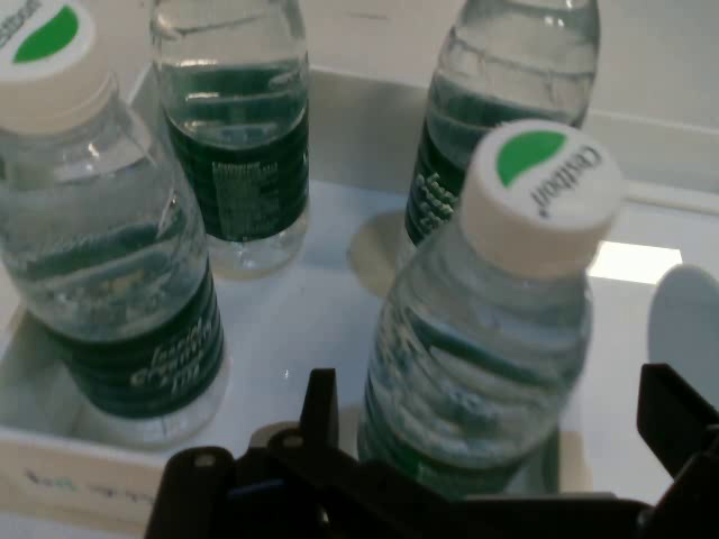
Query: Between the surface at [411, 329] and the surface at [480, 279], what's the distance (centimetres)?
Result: Roughly 2.9 cm in a straight line.
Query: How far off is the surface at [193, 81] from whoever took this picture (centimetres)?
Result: I'd estimate 24.7 cm.
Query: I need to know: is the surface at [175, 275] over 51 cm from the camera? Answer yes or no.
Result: no
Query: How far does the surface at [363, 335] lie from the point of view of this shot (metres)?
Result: Around 0.334 m.
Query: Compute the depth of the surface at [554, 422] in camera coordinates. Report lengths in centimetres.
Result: 20.8 cm, roughly.
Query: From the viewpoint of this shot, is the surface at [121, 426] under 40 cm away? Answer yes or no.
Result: yes
